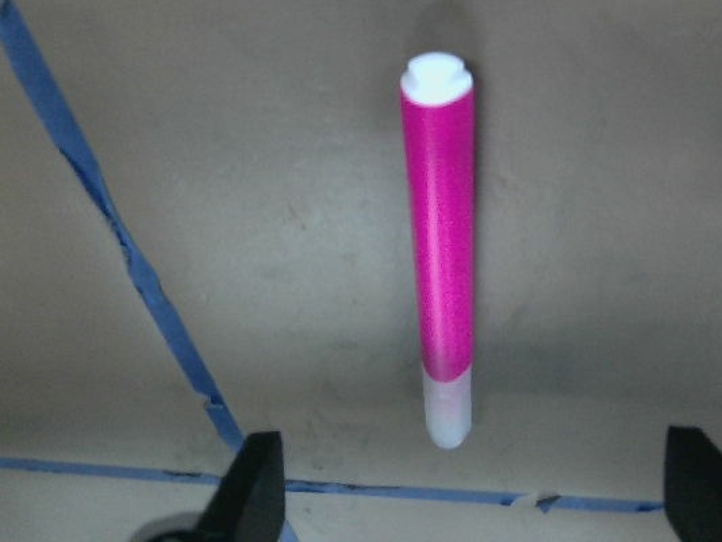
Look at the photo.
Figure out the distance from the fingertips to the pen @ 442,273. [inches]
Around 1.8 inches to the pen @ 442,273.
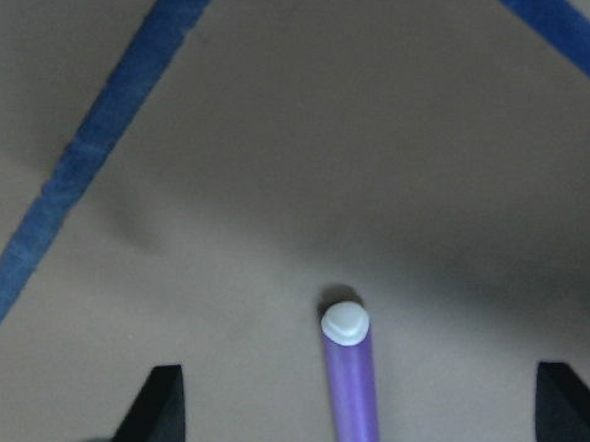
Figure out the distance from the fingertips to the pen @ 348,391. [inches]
Around 1.6 inches to the pen @ 348,391.
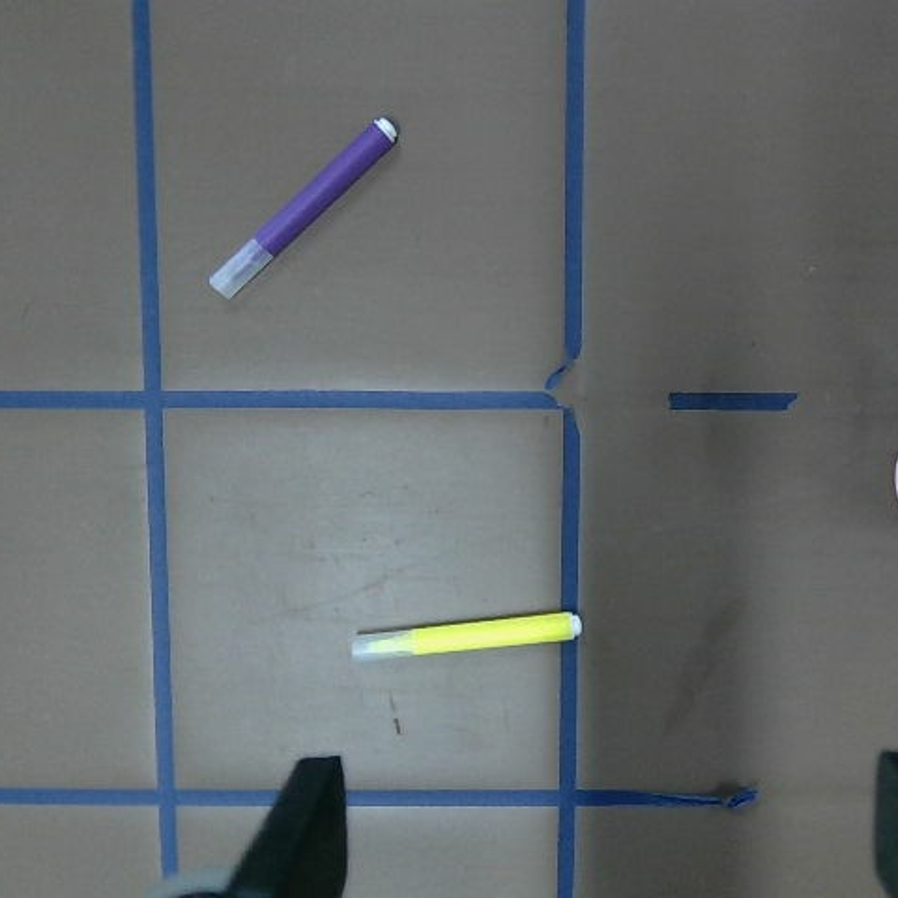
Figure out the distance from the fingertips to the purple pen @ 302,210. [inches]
Around 15.8 inches to the purple pen @ 302,210.
